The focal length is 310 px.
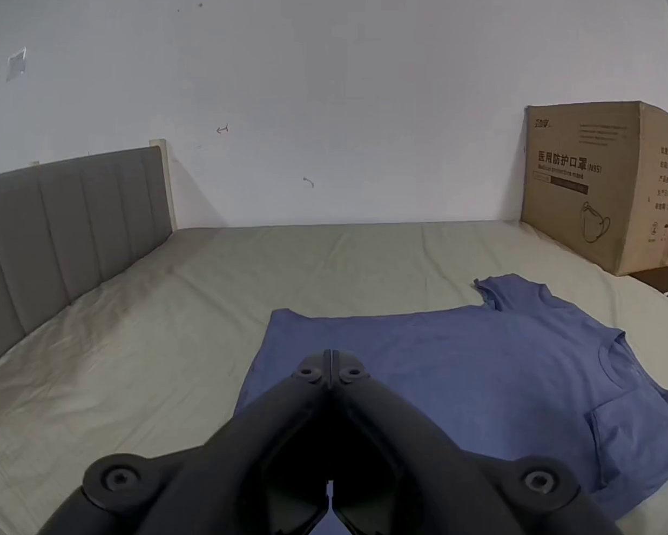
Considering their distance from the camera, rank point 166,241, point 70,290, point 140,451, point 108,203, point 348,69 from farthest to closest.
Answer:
point 166,241 → point 348,69 → point 108,203 → point 70,290 → point 140,451

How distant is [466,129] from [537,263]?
1.991 ft

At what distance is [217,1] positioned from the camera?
81.5 cm

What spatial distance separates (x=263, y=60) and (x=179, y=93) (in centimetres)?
36.8

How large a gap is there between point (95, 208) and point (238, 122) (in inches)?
24.13

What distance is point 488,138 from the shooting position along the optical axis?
1.05 meters

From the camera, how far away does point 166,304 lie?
621 millimetres

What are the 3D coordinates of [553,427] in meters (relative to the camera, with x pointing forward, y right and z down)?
(0.305, 0.284, 0.223)

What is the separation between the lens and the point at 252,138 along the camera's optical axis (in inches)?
41.66

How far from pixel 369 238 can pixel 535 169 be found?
0.75m

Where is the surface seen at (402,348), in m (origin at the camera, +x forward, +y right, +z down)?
(0.495, 0.113, 0.136)

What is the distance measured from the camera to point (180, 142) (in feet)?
3.46

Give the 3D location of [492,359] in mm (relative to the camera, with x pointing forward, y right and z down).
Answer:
(448, 254, 156)

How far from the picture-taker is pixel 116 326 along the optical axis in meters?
0.53

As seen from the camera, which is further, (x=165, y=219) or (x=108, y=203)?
(x=165, y=219)

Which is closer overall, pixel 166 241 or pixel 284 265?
pixel 284 265

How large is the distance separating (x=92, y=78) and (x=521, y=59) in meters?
1.90

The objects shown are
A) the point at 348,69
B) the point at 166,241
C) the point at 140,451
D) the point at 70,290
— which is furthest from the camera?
the point at 166,241

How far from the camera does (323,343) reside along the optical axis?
514 mm

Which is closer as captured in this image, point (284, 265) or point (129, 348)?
point (129, 348)

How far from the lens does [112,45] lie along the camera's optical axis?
85.2 cm

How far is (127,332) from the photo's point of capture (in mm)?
516

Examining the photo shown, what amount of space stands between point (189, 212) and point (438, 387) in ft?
3.74
